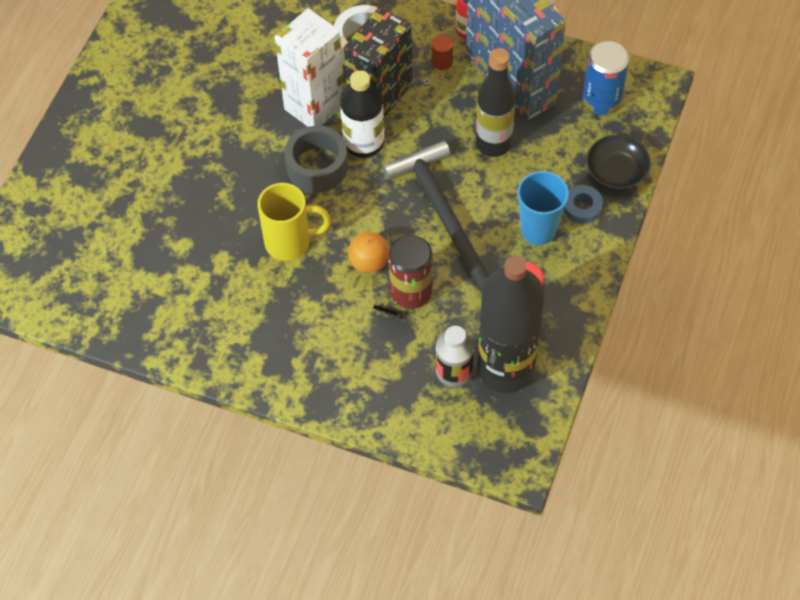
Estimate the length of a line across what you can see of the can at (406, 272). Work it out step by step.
Actual size ≈ 6.2 cm
Endpoints: (390, 272), (431, 272)
Size in pixels = 431 − 390 = 41 px
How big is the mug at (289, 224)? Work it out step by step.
Actual size ≈ 11.2 cm
Endpoints: (260, 196), (309, 243)
Size in pixels = √((309 − 260)² + (243 − 196)²) = 68 px
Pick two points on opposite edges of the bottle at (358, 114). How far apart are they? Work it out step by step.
Actual size ≈ 6.6 cm
Endpoints: (341, 115), (382, 113)
Size in pixels = √((382 − 341)² + (115 − 113)²) = 41 px
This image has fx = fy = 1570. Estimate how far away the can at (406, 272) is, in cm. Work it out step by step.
Depth = focal length × actual size ÷ size in pixels = 1570 × 6.2 ÷ 41 = 237.4 cm
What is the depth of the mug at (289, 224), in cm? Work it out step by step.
Depth = focal length × actual size ÷ size in pixels = 1570 × 11.2 ÷ 68 = 258.6 cm
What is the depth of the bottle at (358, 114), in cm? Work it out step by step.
Depth = focal length × actual size ÷ size in pixels = 1570 × 6.6 ÷ 41 = 252.7 cm
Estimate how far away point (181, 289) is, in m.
2.494
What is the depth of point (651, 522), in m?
3.195
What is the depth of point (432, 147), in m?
2.587
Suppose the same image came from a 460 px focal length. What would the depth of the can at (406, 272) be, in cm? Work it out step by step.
Depth = focal length × actual size ÷ size in pixels = 460 × 6.2 ÷ 41 = 69.6 cm
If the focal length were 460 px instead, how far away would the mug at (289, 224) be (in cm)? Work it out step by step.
Depth = focal length × actual size ÷ size in pixels = 460 × 11.2 ÷ 68 = 75.8 cm
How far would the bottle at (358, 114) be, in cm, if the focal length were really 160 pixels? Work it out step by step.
Depth = focal length × actual size ÷ size in pixels = 160 × 6.6 ÷ 41 = 25.8 cm
